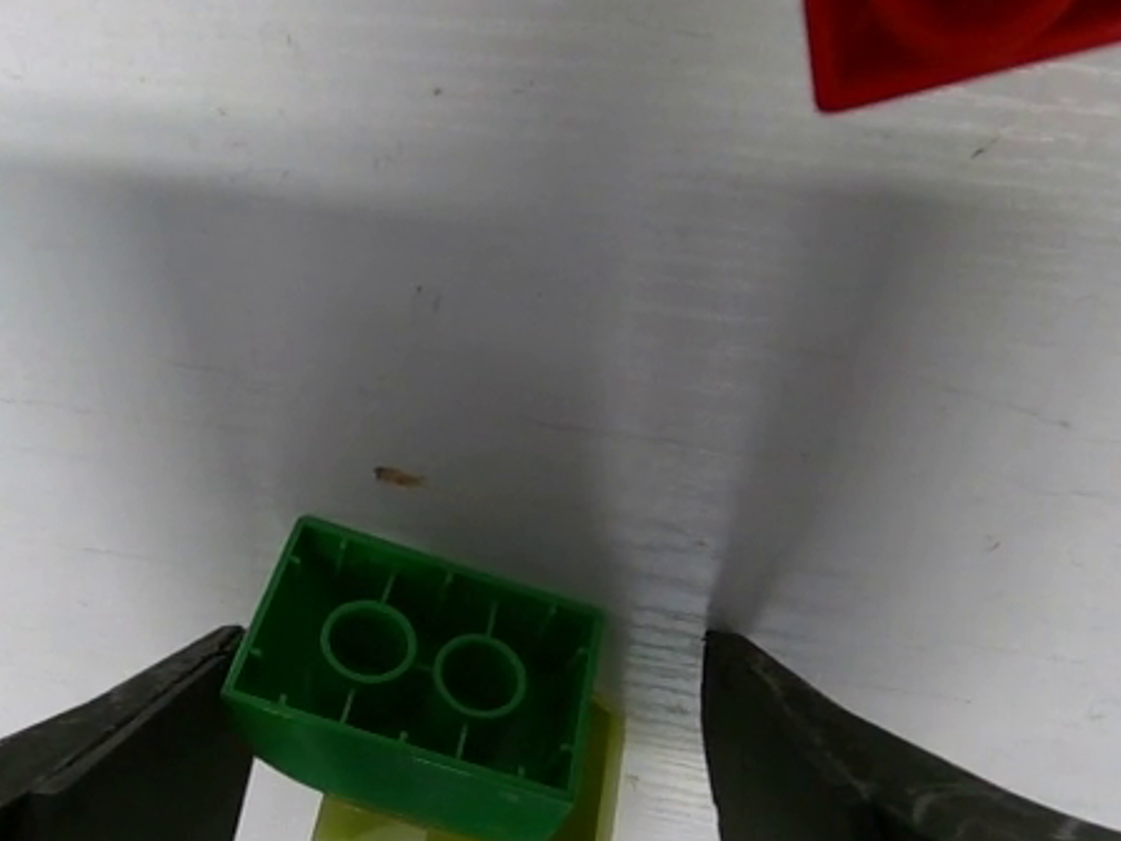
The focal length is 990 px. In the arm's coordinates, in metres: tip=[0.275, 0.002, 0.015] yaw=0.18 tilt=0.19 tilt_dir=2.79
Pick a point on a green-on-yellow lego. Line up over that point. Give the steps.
Green-on-yellow lego: pixel (419, 714)
Where the gripper would land: (476, 653)
Offset right in the picture ≈ -0.004 m
Offset up in the picture ≈ 0.005 m (as if seen from straight overhead; perspective puts the point's pixel below the landing spot)
Picture right, in the arm's axes = (cos(yaw), sin(yaw)) = (cos(0.18), sin(0.18)) = (0.984, 0.179)
Picture up, in the arm's axes = (-sin(yaw), cos(yaw)) = (-0.179, 0.984)
Move = offset right × picture right + offset up × picture up = -0.004 × (0.984, 0.179) + 0.005 × (-0.179, 0.984) = (-0.005, 0.004) m
Target = tip + move = (0.275, 0.002) + (-0.005, 0.004) = (0.270, 0.006) m
Length of the move = √((-0.005)² + 0.004²) = 0.006 m
Lined up already (within 0.02 m)? 0.006 < 0.02, so yes
